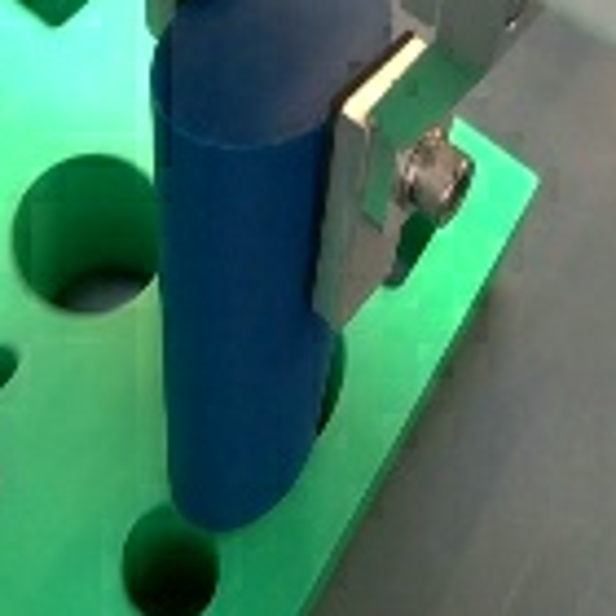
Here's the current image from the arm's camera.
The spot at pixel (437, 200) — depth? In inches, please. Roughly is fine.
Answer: 4 inches
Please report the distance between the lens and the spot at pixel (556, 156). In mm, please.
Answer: 340 millimeters
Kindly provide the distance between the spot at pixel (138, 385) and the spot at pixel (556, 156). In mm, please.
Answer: 227 millimeters
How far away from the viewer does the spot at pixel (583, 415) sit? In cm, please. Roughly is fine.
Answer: 28 centimeters
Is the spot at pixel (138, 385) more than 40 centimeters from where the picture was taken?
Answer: no
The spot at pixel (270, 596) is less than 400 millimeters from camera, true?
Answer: yes
